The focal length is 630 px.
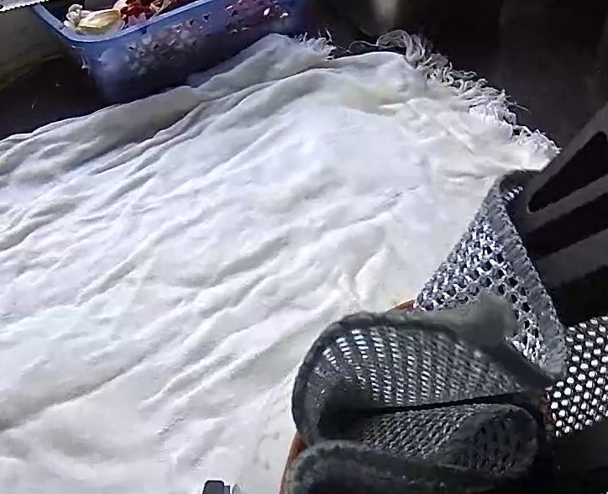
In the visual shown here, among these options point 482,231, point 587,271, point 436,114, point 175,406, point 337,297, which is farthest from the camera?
point 436,114

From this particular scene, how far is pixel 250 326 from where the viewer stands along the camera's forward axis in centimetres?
25.6

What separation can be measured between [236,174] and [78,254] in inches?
3.40

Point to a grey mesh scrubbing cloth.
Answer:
(416, 422)

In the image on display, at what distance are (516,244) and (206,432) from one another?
14.2cm

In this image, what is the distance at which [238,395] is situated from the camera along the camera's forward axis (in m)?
0.236

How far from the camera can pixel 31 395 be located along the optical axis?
0.752ft

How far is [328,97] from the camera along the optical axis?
35.2cm

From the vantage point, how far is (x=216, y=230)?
28.7 cm

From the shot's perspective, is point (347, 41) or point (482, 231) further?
point (347, 41)

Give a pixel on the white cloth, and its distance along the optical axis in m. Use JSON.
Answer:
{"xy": [123, 254], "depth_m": 0.278}

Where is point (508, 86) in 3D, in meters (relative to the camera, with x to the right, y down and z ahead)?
(0.129, -0.104, 0.375)

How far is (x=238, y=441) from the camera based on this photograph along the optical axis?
22.4 centimetres

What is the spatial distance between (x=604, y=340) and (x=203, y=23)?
0.942ft

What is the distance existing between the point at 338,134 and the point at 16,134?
184 mm

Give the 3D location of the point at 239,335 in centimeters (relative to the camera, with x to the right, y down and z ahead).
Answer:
(-2.6, 3.6, 25.2)

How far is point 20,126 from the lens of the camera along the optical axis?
1.118 ft

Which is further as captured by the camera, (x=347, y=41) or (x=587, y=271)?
(x=347, y=41)

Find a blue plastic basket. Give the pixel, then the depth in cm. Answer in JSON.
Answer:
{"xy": [207, 10], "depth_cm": 33.0}

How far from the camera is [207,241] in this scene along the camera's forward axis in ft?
0.928
